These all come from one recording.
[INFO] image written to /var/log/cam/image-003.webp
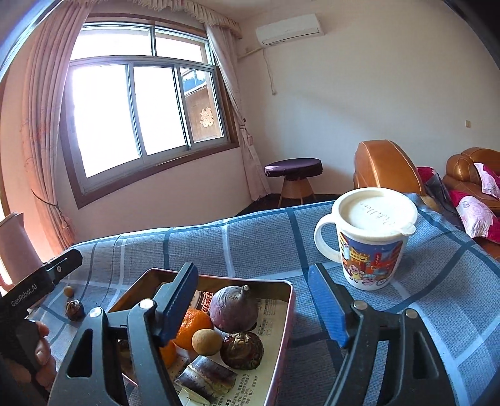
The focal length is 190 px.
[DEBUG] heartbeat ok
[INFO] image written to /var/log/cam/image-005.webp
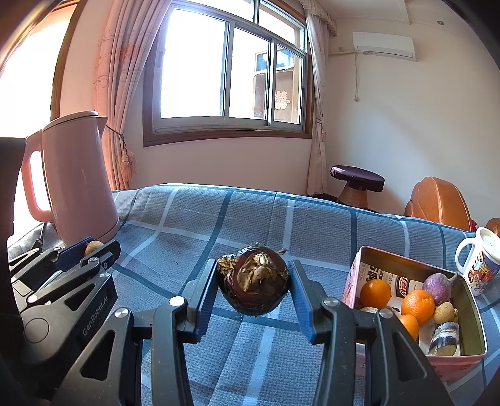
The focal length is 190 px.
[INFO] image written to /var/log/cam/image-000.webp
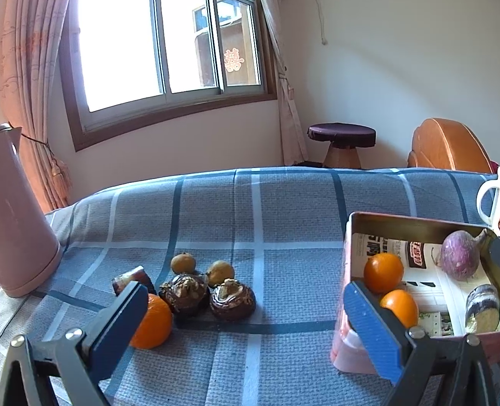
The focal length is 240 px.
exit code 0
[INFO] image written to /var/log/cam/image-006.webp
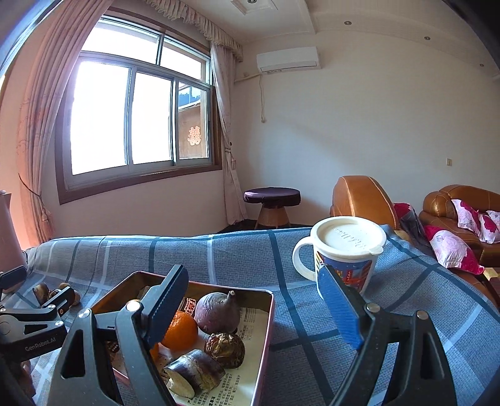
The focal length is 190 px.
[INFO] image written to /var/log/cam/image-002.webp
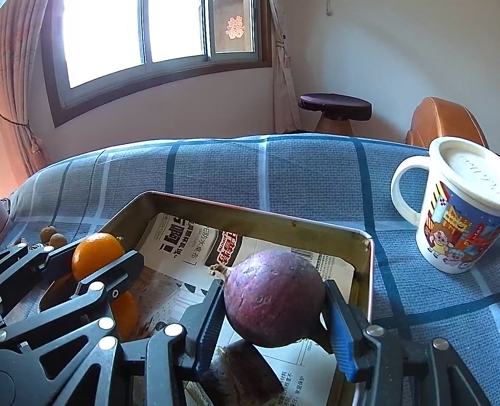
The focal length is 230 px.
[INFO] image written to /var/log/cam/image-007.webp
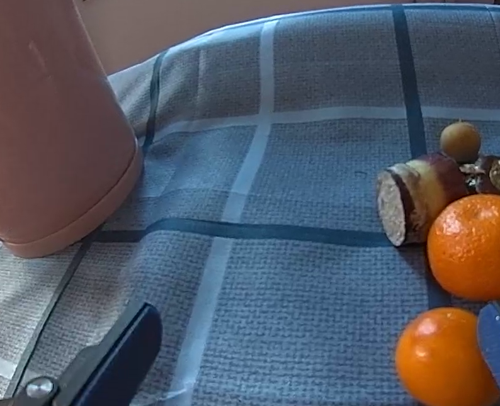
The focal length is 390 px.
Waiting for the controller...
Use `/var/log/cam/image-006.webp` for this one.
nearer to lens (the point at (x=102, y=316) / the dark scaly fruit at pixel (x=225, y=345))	point at (x=102, y=316)
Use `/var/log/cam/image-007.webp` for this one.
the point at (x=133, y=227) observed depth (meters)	0.24
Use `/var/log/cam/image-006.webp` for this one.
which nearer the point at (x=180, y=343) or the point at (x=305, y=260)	point at (x=180, y=343)
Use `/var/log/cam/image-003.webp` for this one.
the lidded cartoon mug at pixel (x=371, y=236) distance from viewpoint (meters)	0.15
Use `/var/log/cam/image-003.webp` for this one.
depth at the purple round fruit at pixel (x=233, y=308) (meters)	0.16
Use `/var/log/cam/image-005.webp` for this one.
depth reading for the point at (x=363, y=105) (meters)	1.75
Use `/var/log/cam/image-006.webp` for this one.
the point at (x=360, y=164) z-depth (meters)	1.97
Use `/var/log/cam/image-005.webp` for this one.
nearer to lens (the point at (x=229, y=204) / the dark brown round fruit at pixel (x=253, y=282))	dark brown round fruit at pixel (x=253, y=282)
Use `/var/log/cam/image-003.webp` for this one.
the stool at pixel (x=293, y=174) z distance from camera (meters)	1.84
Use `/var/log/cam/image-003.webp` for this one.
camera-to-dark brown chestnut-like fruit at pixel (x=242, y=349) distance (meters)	0.13
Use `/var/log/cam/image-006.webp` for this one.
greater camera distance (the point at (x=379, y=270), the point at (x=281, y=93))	point at (x=281, y=93)
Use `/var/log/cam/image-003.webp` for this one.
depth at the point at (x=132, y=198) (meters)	1.16
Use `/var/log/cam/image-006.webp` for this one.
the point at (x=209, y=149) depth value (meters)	2.14
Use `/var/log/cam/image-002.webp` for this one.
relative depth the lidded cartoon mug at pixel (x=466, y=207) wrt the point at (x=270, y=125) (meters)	-2.11
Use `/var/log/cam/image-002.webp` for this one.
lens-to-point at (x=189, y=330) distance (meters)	0.07
